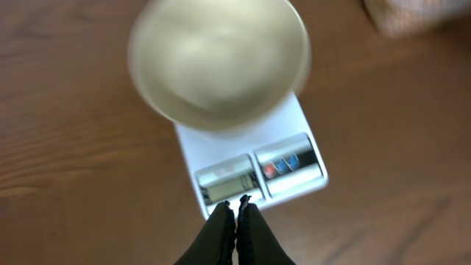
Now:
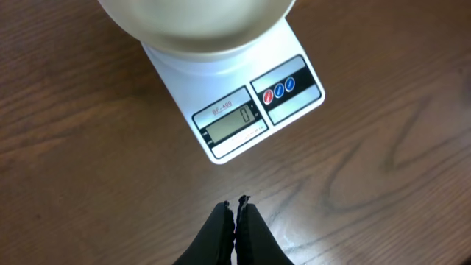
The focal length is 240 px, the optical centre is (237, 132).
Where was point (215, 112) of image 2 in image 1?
[216, 173]
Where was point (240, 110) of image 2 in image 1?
[240, 175]
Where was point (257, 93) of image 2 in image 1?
[259, 163]
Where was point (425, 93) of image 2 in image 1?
[444, 192]
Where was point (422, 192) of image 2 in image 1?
out of view
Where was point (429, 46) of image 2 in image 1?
[451, 144]
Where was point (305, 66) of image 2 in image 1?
[309, 145]
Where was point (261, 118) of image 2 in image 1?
[259, 187]
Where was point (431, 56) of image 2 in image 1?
[454, 154]
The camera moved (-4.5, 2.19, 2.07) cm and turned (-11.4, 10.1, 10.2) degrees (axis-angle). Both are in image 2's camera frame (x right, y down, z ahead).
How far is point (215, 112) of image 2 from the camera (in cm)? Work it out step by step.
In image 1: (216, 173)
Lens distortion: small
Corrected for the turn = (216, 173) rotated by (11.4, -10.1, -10.2) degrees = (177, 132)
Shift in x = 177 - 215 = -38 px
Pixels from centre = 177 - 237 = -60 px
Depth = (focal length * move right - pixels from centre * move ahead) / shift = (240 * (-4.5) - (-60) * 2.07) / (-38) = (-1080 - (-124.2)) / (-38) = -955.8 / (-38) = 25.2 cm
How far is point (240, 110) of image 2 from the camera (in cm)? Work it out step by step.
In image 1: (240, 175)
Lens distortion: small
Corrected for the turn = (240, 175) rotated by (11.4, -10.1, -10.2) degrees = (201, 130)
Shift in x = 201 - 240 = -39 px
Pixels from centre = 201 - 237 = -36 px
Depth = (focal length * move right - pixels from centre * move ahead) / shift = (240 * (-4.5) - (-36) * 2.07) / (-39) = (-1080 - (-74.52)) / (-39) = -1005.48 / (-39) = 25.8 cm
